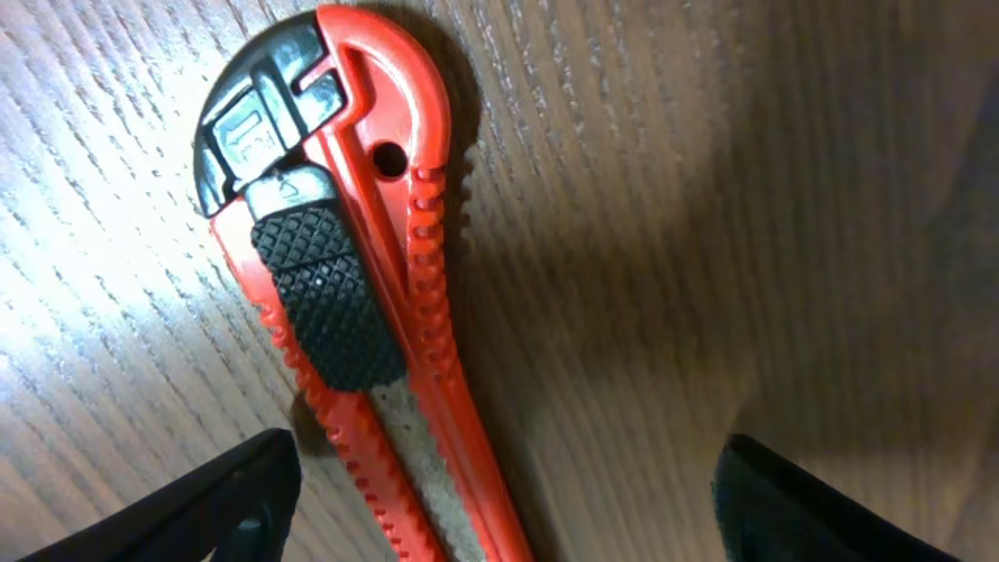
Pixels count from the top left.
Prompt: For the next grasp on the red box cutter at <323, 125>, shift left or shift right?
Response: left

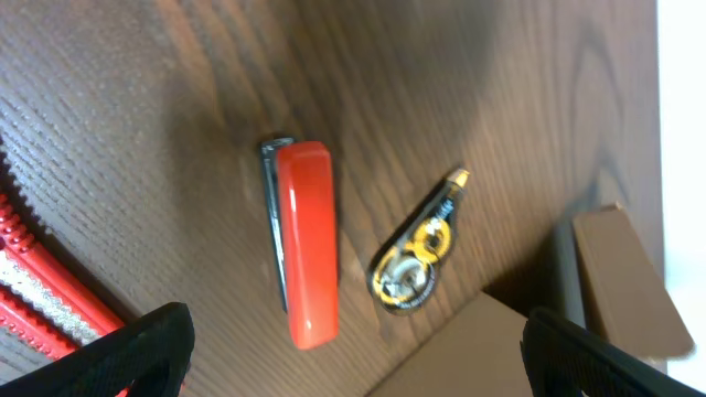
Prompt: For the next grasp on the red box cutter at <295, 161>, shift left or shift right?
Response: left

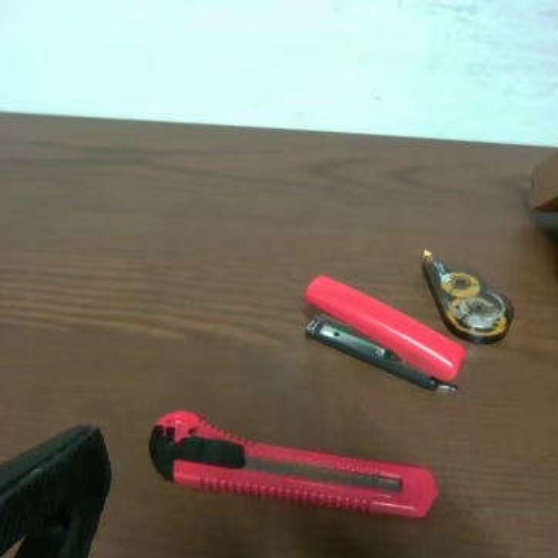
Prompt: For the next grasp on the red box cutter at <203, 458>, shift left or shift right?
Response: left

